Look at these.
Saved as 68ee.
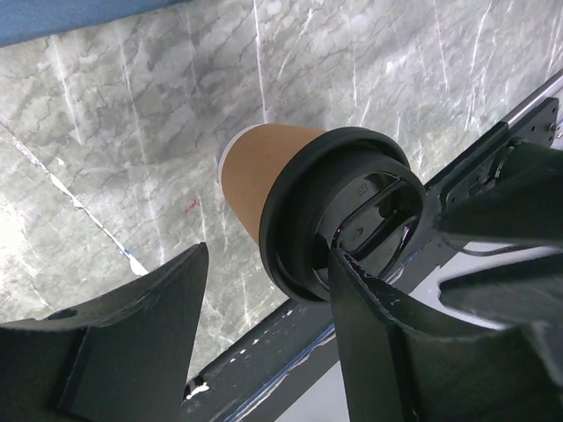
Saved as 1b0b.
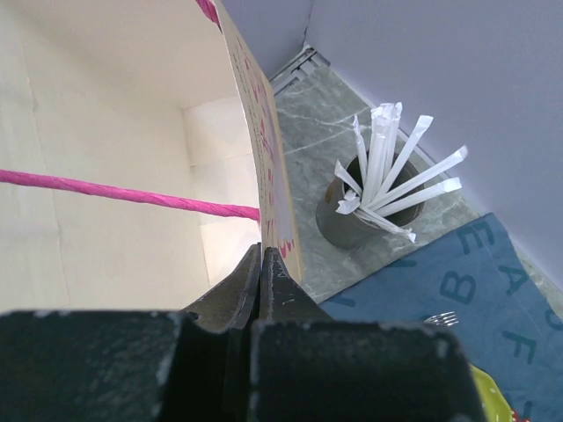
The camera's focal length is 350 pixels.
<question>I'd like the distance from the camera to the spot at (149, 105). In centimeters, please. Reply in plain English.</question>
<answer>Looks like 34.4 centimeters.</answer>
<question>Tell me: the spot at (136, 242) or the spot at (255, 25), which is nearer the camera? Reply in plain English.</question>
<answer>The spot at (136, 242) is the nearer one.</answer>
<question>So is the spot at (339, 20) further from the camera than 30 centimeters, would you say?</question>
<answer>yes</answer>
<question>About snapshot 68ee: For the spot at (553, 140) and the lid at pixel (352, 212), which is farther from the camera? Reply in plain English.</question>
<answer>My answer is the spot at (553, 140).</answer>
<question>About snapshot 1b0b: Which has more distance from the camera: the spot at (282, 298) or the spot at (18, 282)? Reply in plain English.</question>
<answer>It would be the spot at (18, 282).</answer>
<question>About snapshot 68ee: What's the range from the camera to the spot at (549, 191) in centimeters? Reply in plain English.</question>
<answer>That's 11.9 centimeters.</answer>
